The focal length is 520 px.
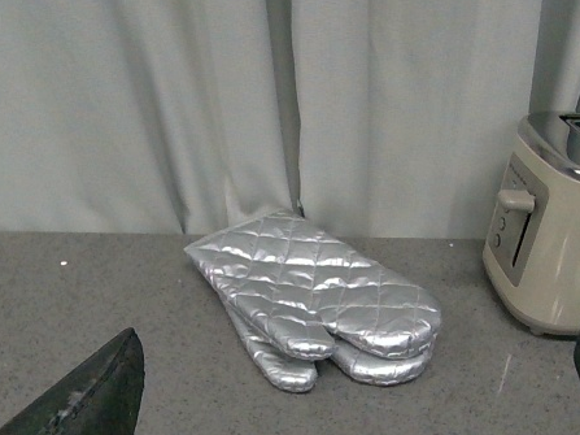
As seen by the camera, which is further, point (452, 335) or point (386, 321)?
point (452, 335)

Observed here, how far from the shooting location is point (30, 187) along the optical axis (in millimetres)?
658

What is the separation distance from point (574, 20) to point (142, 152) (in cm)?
49.6

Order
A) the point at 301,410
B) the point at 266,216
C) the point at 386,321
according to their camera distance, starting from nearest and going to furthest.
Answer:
1. the point at 301,410
2. the point at 386,321
3. the point at 266,216

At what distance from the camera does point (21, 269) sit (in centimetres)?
60.7

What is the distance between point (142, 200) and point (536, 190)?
455mm

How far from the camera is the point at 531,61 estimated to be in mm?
543

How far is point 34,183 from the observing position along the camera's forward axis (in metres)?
0.654

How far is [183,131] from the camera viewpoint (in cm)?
62.5

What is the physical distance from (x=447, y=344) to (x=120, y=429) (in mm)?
463

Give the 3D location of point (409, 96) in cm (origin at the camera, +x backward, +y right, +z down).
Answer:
(-58.4, 13.4, -13.5)

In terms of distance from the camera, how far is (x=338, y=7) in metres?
0.522

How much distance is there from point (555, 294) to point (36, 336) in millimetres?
502

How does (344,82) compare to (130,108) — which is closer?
(344,82)

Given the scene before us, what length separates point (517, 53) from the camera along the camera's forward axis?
0.541m

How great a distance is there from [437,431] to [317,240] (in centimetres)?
25.1

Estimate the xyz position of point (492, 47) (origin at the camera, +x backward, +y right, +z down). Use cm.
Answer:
(-54.2, 21.1, -17.7)

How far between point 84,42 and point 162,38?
0.081 metres

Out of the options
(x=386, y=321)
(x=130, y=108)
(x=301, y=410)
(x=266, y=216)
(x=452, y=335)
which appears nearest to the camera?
(x=301, y=410)

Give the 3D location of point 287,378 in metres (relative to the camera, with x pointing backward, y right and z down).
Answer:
(-0.443, -0.002, 0.140)

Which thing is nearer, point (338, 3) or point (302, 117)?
point (338, 3)

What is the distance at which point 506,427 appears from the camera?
1.355 feet

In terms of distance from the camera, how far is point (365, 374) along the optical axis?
1.477ft
